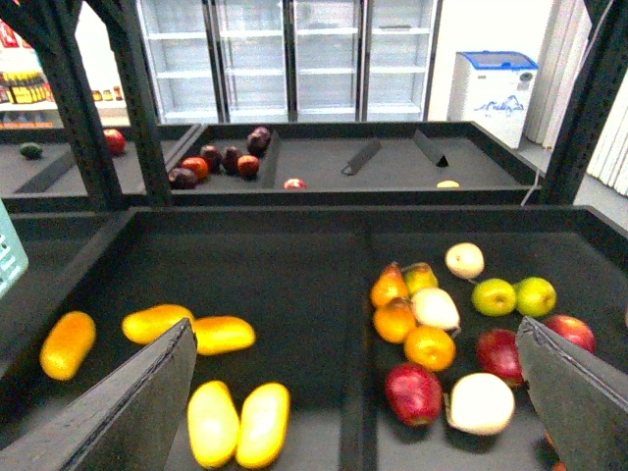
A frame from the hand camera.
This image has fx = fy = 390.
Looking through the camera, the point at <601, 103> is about 88 cm away.
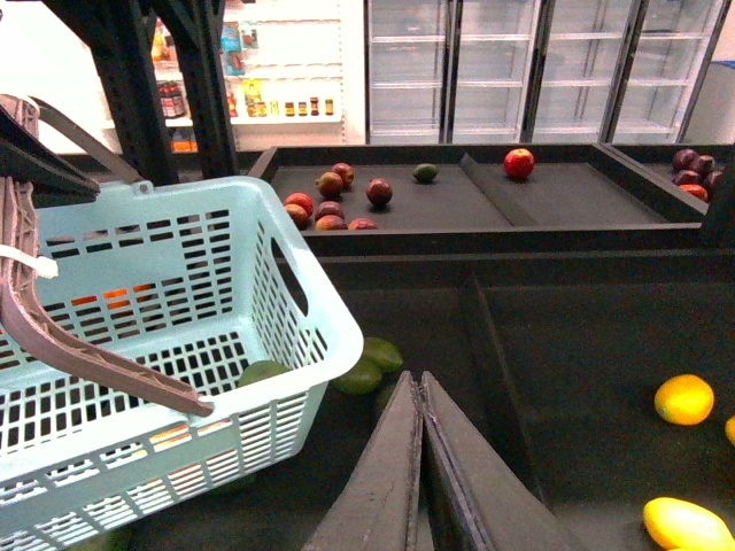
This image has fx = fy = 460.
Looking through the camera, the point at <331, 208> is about 114 cm away.
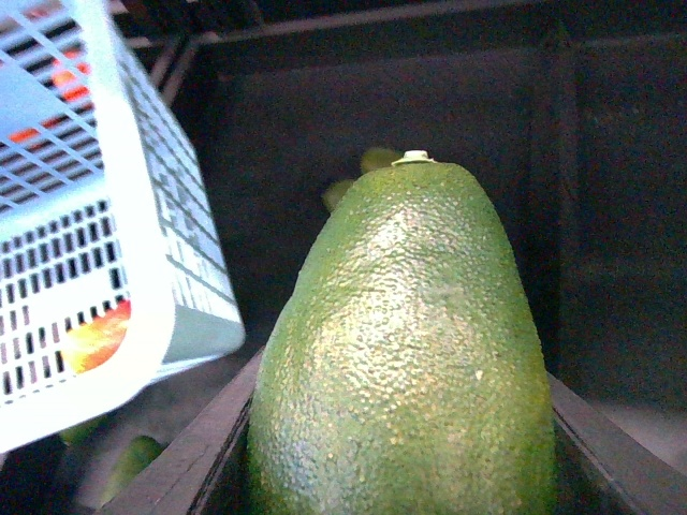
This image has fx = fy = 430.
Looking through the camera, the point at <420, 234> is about 7 cm away.
